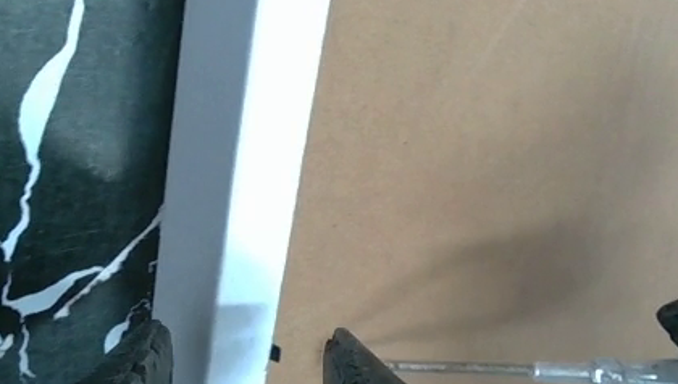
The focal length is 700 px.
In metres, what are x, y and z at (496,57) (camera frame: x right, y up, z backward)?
(0.041, 0.036, -0.197)

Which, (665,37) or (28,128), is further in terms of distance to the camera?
(665,37)

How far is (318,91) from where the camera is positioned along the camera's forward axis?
0.157m

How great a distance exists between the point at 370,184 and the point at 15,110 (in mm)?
86

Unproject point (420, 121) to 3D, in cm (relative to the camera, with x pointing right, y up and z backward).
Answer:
(2.0, 1.8, -18.4)

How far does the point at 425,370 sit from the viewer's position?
221 millimetres

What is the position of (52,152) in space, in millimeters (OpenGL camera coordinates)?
(-59, 8, -138)

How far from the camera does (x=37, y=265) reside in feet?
0.465

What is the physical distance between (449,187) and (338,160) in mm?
46

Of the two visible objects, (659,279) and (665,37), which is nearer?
(665,37)

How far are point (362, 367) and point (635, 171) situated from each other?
0.199m

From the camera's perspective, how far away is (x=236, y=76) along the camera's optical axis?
0.138 meters

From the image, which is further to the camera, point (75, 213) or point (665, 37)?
point (665, 37)

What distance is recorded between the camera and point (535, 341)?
0.268 m

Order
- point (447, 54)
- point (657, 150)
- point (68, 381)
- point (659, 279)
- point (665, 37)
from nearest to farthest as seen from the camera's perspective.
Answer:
point (68, 381) < point (447, 54) < point (665, 37) < point (657, 150) < point (659, 279)

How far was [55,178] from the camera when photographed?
0.140 meters

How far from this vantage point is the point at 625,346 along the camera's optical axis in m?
0.326

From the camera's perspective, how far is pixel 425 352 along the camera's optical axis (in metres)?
0.221

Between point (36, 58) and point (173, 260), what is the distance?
2.05 inches

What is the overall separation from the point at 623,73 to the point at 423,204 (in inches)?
3.85

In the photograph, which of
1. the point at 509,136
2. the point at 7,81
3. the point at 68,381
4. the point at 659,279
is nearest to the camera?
the point at 7,81

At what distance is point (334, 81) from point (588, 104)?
113mm

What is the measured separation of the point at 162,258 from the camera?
157mm
